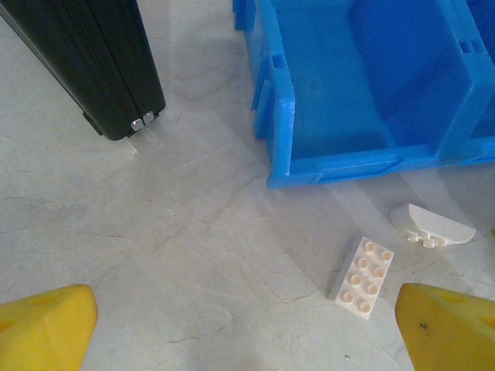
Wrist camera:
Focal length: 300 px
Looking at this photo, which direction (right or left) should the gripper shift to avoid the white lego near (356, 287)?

Left.

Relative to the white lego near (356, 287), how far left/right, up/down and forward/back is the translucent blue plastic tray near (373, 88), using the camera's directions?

Right 4.6 centimeters, up 19.3 centimeters, forward 7.2 centimeters.

